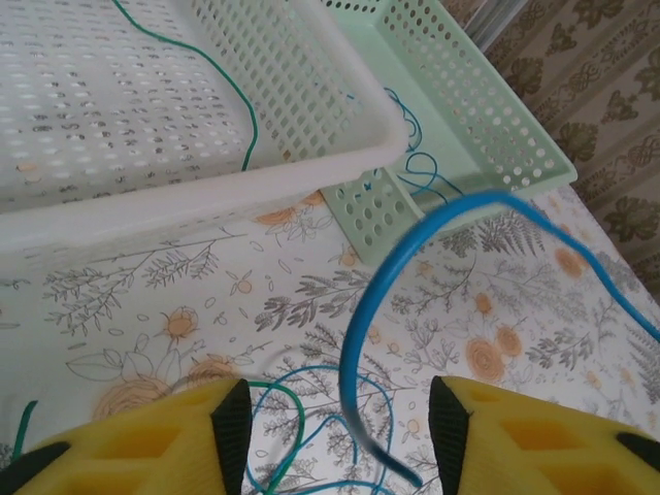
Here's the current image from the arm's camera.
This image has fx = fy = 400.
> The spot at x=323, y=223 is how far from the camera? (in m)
0.327m.
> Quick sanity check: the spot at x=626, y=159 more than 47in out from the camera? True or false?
False.
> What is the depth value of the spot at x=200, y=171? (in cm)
29.2cm.
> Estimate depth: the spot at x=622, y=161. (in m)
0.568m.
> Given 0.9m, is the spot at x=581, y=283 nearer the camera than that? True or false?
True.
